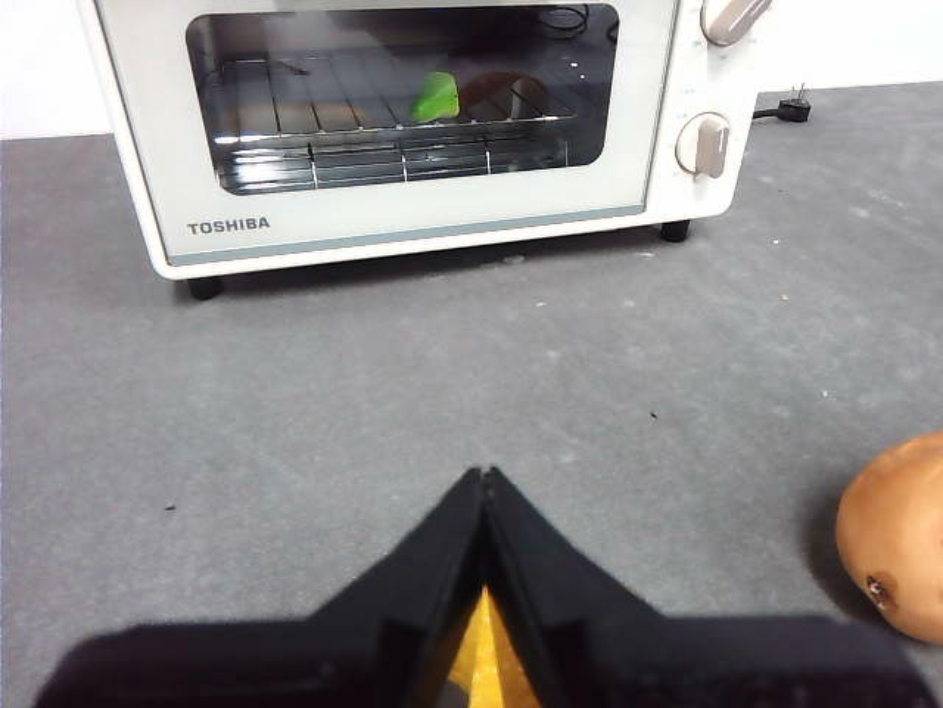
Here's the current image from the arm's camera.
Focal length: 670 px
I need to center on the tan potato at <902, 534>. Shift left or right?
right
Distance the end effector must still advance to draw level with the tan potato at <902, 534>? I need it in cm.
8 cm
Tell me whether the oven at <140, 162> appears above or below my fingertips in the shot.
above
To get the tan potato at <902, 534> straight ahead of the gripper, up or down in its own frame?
down
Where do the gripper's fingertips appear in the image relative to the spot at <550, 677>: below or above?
above
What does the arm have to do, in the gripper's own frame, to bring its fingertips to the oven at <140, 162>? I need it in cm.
left by 17 cm / up by 4 cm / forward by 24 cm
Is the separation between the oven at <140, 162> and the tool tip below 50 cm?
yes
